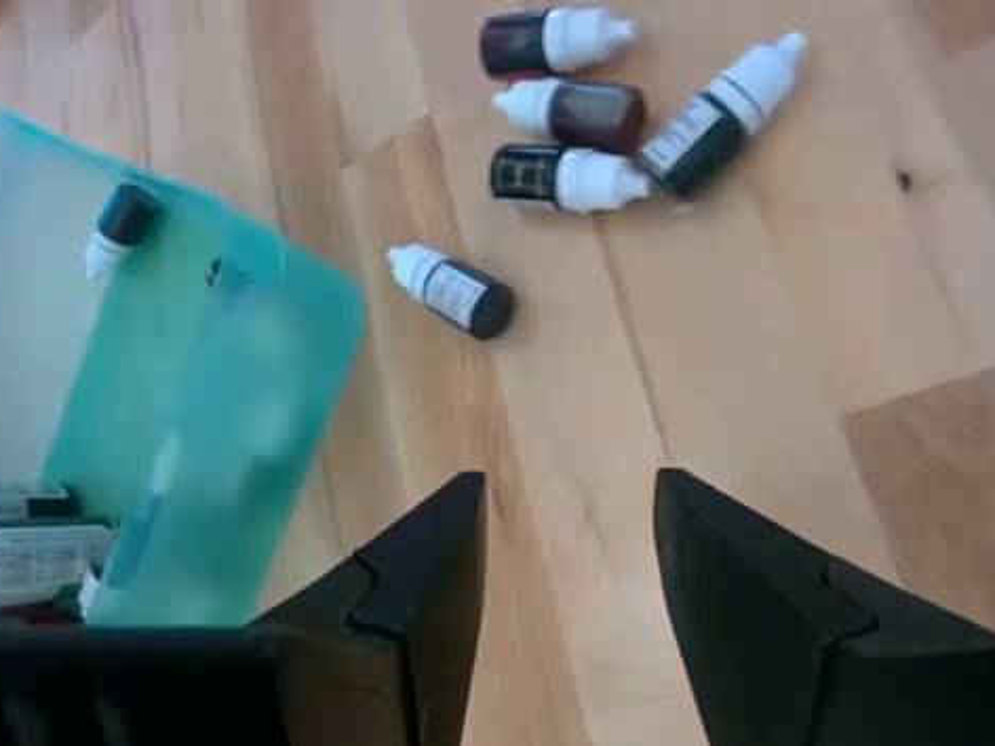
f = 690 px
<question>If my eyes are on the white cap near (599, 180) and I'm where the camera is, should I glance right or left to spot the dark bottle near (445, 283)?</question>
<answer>Left.</answer>
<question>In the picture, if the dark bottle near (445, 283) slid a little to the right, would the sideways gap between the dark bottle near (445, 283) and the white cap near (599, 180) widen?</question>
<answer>No.</answer>
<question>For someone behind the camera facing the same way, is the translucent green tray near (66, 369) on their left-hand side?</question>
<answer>Yes.</answer>
